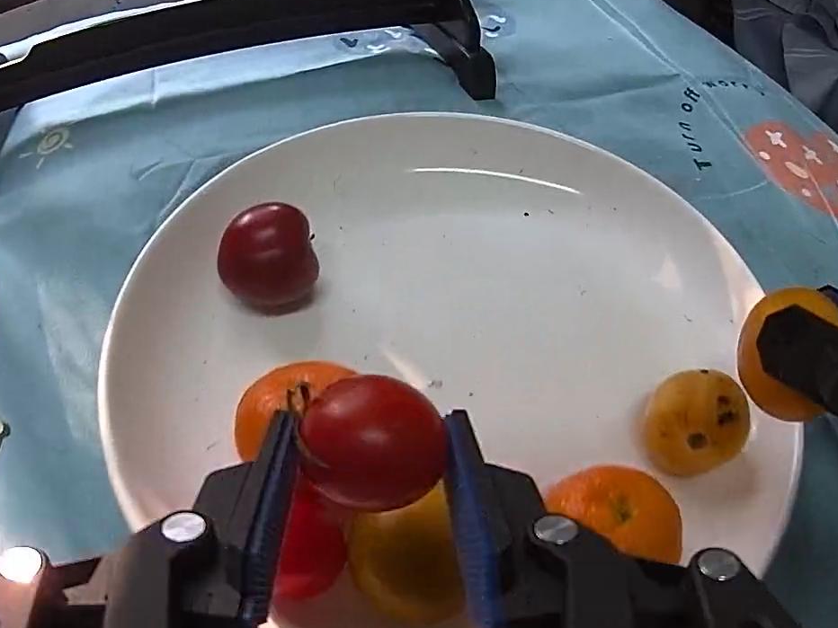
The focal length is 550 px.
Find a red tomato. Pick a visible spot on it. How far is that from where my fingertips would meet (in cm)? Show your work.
Where the fingertips would meet: pixel (366, 427), depth ≈ 13.1 cm
Red tomato: pixel (374, 437), depth ≈ 10.3 cm
Forward = object depth − fingertip depth = 10.3 − 13.1 = -2.8 cm
Right of the fingertips ≈ 0.2 cm
Down from the fingertips ≈ -0.5 cm
Total distance = √(forward² + right² + down²) = √((-2.8)² + 0.2² + (-0.5)²) = 2.9 cm
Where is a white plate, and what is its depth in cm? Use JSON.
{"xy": [503, 267], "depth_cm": 23.6}
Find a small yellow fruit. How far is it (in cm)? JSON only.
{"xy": [699, 412], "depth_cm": 15.2}
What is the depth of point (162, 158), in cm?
28.7
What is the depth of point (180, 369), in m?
0.19
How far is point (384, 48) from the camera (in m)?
0.40
